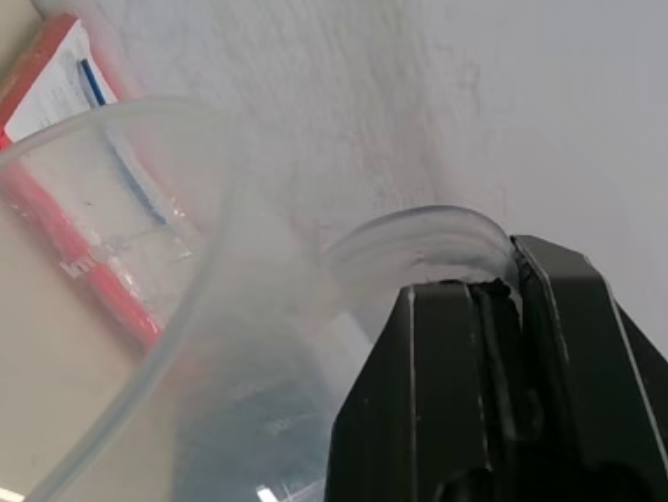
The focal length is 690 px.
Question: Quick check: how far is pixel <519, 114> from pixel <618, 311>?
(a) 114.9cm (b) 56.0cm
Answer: (b)

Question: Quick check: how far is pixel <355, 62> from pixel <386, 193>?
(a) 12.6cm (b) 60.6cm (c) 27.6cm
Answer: (a)

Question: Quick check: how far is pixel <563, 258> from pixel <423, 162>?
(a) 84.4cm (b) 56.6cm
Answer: (b)

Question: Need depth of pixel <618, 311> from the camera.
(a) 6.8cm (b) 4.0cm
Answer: (a)

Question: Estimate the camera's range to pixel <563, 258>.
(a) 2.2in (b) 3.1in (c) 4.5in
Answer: (b)

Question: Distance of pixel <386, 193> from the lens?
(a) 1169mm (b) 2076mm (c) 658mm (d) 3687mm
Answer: (c)

